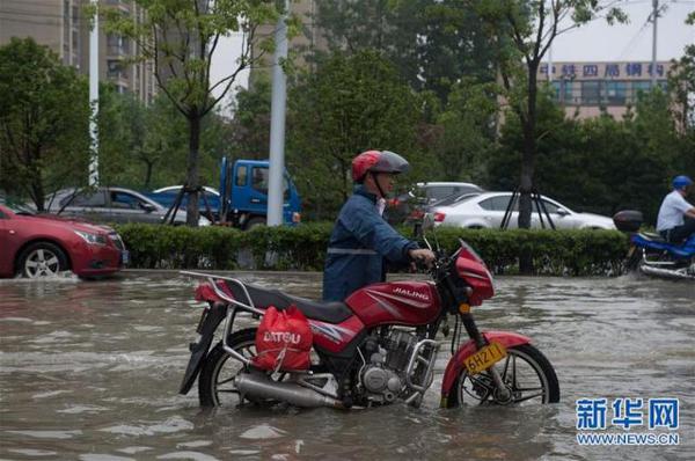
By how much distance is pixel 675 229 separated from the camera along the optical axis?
18594mm

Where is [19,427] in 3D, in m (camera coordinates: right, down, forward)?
(-2.00, 1.20, 7.23)

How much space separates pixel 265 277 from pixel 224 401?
10.9 m

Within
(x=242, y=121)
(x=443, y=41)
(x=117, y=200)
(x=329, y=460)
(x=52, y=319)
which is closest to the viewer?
(x=329, y=460)

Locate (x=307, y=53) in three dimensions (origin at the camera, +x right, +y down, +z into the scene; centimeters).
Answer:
(-218, -966, 6506)

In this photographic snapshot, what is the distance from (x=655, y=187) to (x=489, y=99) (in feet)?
56.1

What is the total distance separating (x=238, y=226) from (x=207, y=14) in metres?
9.22

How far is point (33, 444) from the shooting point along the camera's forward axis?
6785mm

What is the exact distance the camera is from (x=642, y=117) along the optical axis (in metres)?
44.0

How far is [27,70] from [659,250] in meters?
11.4

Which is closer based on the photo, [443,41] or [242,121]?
[242,121]

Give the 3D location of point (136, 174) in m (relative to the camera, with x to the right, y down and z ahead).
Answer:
(-8.35, -2.22, 47.03)

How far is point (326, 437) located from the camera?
6.95m

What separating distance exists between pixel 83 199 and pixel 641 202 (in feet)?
66.7

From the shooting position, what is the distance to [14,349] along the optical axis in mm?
10484

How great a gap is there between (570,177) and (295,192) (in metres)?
13.9

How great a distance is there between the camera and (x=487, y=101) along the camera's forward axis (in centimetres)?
2338

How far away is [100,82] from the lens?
40.9m

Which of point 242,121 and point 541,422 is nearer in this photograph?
point 541,422

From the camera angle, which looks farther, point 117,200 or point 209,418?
point 117,200

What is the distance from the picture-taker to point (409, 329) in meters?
7.55

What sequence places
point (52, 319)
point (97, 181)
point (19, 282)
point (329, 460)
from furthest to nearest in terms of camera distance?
point (97, 181) → point (19, 282) → point (52, 319) → point (329, 460)

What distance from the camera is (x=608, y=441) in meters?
6.84
